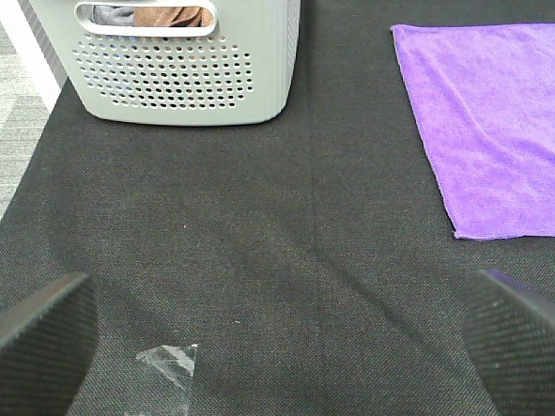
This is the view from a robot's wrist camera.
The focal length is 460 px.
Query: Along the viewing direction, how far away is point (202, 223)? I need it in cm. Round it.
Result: 43
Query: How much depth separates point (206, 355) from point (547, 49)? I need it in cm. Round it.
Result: 21
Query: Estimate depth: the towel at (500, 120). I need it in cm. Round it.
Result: 50
